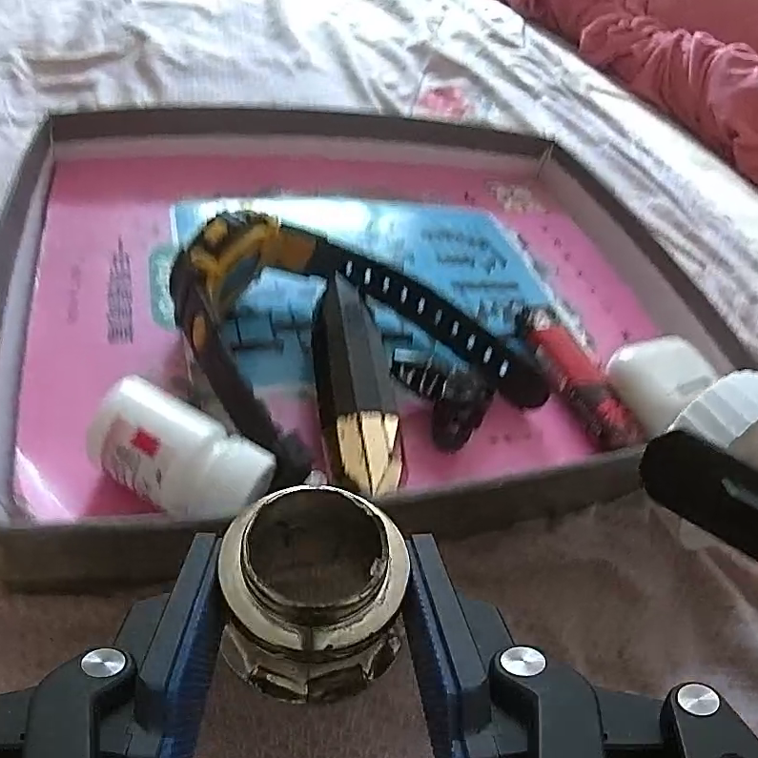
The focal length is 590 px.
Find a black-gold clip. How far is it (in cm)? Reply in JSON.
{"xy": [358, 375], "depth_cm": 17.6}
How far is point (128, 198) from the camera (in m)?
0.251
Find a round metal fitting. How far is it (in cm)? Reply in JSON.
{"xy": [313, 584], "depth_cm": 10.5}
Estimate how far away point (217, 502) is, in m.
0.140
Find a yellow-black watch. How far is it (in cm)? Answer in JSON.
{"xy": [235, 260], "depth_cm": 18.4}
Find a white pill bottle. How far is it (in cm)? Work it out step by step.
Location: (177, 451)
Edges: (149, 500), (204, 413)
Apparent span = √((204 − 149)² + (500 − 413)²) = 103 px
True span ≈ 2.7 cm
Depth = focal length × true span ÷ apparent span = 590 × 2.7 ÷ 103 = 15.5 cm
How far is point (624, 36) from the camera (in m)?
0.643
